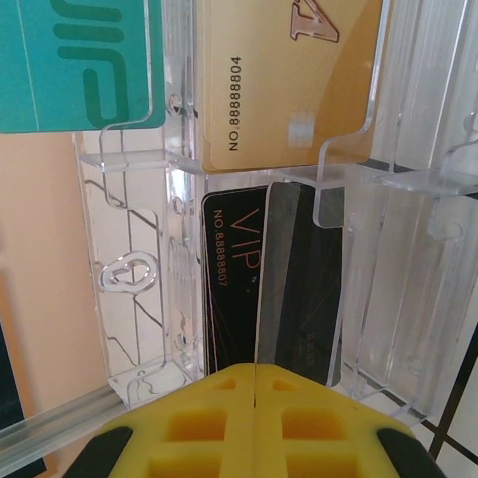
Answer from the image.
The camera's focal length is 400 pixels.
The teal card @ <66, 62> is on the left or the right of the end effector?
Left
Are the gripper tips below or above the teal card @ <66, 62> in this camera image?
Below
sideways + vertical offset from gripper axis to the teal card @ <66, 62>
5.8 cm to the left; 6.7 cm up
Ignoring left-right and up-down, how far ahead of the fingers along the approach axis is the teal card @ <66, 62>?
6.4 cm
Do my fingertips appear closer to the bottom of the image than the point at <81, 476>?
No
